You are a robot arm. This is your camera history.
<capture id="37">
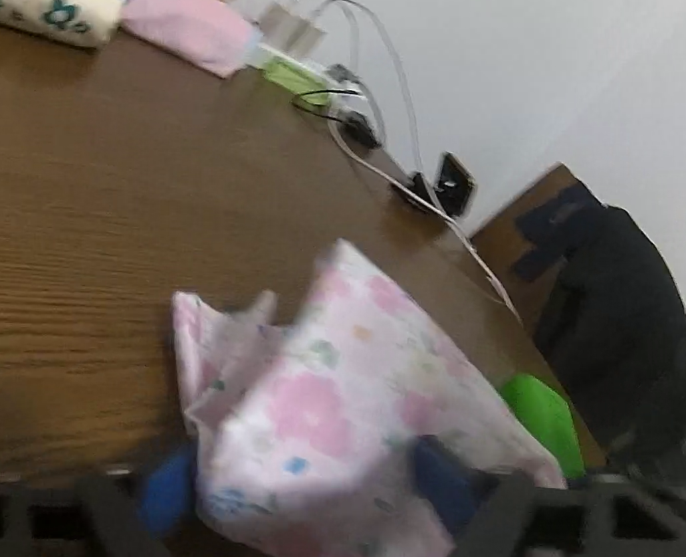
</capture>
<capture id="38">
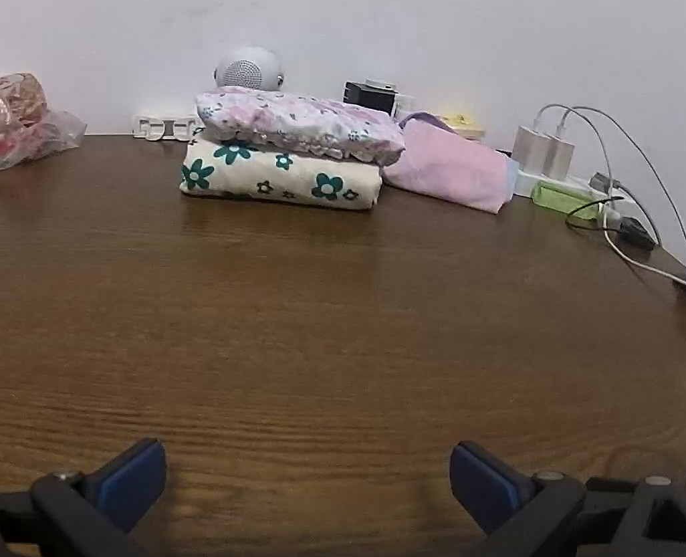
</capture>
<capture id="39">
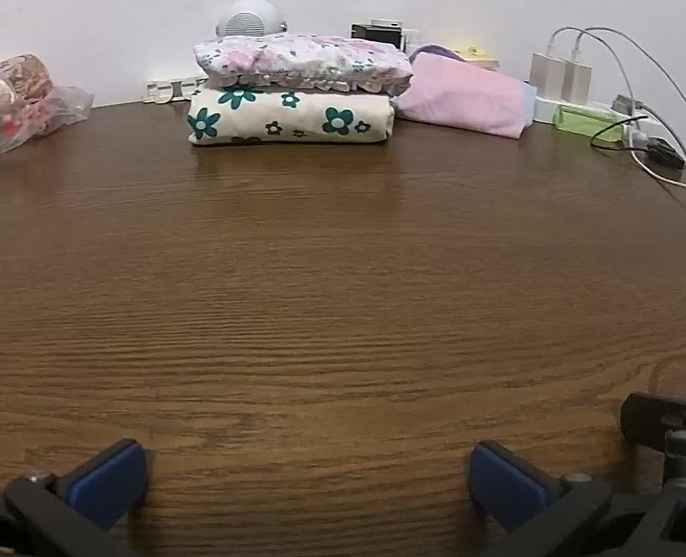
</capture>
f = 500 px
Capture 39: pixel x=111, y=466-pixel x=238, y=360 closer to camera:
Pixel x=111, y=466.
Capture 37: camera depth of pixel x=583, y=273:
865 millimeters.
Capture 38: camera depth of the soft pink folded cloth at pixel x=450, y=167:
621 millimeters.
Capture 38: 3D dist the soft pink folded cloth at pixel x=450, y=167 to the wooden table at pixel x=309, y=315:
374 millimeters.
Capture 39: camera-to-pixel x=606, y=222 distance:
382 millimeters.
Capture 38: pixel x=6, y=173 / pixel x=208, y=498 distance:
566 millimeters.
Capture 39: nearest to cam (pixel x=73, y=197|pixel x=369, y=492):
Pixel x=369, y=492.
